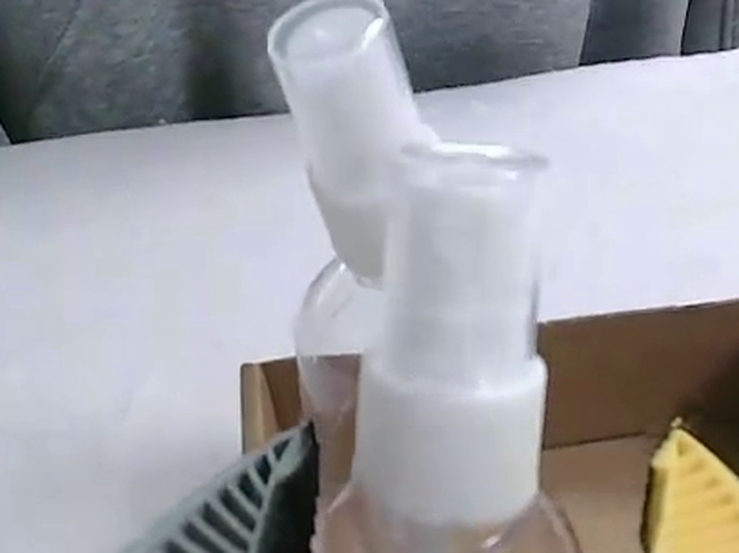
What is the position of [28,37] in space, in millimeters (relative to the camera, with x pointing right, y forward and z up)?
(-163, 401, 115)

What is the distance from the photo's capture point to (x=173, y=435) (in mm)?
251

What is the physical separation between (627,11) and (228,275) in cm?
28.2

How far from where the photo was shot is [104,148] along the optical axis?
1.238 feet

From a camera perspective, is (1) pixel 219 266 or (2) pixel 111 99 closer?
(1) pixel 219 266

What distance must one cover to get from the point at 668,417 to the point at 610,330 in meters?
0.04

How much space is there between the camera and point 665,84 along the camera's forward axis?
0.38 meters

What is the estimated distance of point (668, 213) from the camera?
311 mm

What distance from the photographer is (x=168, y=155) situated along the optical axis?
0.37 m

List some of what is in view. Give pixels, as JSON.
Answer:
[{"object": "upright capped bottle", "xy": [446, 301]}]

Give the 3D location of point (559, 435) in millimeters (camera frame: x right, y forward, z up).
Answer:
(55, 236, -46)

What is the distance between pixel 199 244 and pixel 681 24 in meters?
0.29

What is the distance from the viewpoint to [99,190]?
13.87 inches

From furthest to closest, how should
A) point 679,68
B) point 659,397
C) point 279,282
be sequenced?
point 679,68, point 279,282, point 659,397

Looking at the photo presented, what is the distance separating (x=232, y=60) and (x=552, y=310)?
0.22 metres

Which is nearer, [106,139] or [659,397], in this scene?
[659,397]

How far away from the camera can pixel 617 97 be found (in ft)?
1.24

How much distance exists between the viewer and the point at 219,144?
0.37 metres
